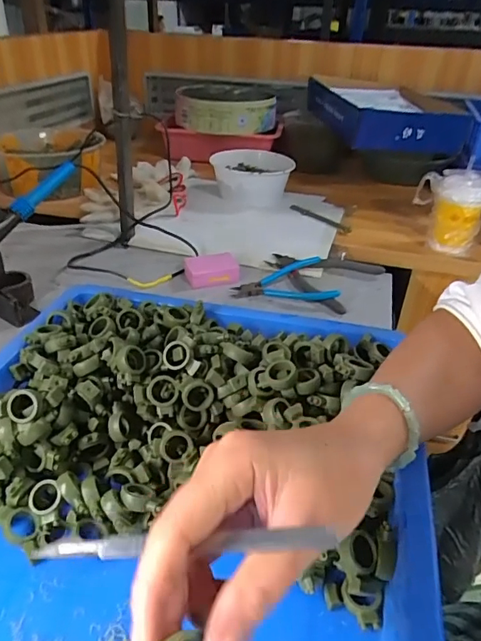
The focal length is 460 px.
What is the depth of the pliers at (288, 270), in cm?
68.7
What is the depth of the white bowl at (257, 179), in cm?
95.9
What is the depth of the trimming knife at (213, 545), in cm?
20.4
